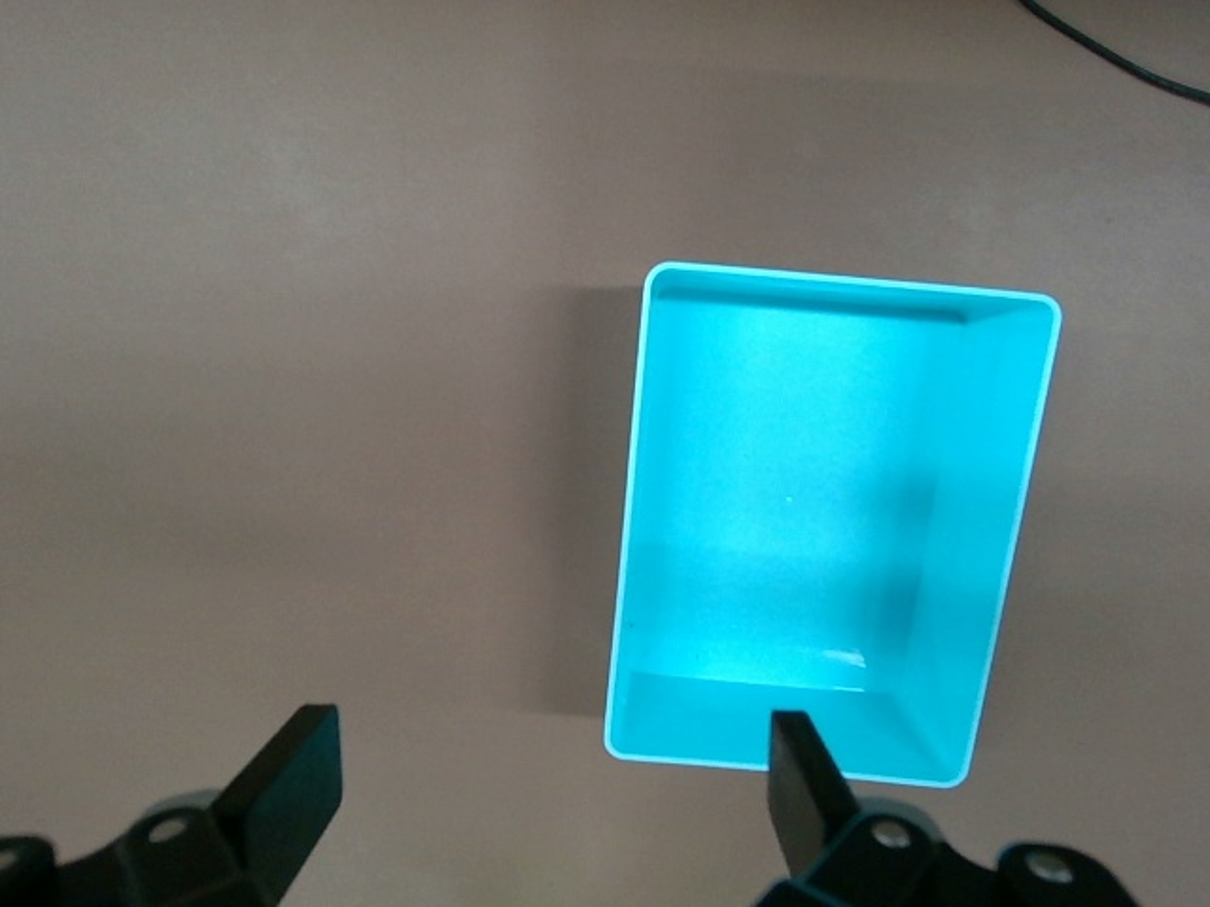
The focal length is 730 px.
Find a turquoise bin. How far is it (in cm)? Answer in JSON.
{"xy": [834, 433], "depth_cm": 53.3}
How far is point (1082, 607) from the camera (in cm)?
55.3
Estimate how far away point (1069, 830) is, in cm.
59.3
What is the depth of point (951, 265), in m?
0.505
